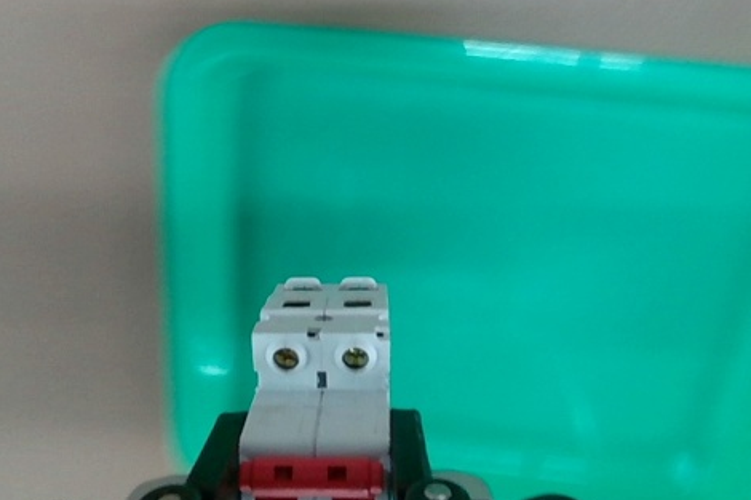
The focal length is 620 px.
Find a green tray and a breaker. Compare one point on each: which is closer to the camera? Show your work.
Green tray: at (615, 240), depth ~ 31.5 cm
Breaker: at (313, 451), depth ~ 14.0 cm
Comparison: 14.0 < 31.5
Closer: breaker
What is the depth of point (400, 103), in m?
0.300
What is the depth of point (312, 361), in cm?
15.7
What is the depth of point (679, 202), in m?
0.305
